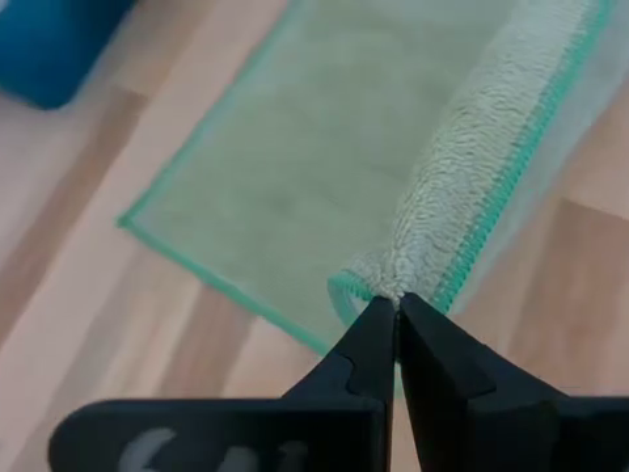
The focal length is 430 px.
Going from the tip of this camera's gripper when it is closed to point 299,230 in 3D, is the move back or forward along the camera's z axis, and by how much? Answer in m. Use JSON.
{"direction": "forward", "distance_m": 0.143}

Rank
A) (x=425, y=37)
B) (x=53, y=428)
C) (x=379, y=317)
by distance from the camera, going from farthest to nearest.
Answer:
(x=425, y=37) → (x=53, y=428) → (x=379, y=317)

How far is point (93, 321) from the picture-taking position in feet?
0.841

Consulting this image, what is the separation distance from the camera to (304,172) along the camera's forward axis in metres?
0.260

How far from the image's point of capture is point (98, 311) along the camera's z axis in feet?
0.845

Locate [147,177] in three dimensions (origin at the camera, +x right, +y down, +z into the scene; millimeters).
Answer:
(-104, -37, 277)

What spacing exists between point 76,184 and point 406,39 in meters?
0.233

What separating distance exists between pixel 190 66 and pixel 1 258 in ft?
0.557

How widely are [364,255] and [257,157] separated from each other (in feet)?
0.300

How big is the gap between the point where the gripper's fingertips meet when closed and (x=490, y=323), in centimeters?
13.6

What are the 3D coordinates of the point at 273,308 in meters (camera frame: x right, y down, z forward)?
(-0.022, 0.041, 0.240)

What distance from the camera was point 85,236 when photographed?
273 millimetres

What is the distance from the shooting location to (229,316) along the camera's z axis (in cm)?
24.4

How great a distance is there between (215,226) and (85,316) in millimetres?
91

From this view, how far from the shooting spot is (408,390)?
9.1cm

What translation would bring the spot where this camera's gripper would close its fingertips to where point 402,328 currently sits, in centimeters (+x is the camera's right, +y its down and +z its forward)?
(-0.1, -0.1, -2.0)

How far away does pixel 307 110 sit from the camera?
27.1cm

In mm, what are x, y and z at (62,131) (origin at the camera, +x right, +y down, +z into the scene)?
(-167, -69, 298)

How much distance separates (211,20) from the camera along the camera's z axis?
304 millimetres

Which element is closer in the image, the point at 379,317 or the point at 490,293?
the point at 379,317

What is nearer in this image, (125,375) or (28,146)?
(125,375)

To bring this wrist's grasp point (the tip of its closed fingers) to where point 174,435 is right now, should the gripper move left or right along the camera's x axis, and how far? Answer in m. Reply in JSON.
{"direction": "left", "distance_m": 0.032}

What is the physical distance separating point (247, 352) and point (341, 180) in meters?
0.112

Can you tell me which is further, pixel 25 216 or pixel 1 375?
pixel 25 216

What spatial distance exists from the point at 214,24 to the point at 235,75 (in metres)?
0.047

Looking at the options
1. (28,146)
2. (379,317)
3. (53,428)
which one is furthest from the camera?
(28,146)

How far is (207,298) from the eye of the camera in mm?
249
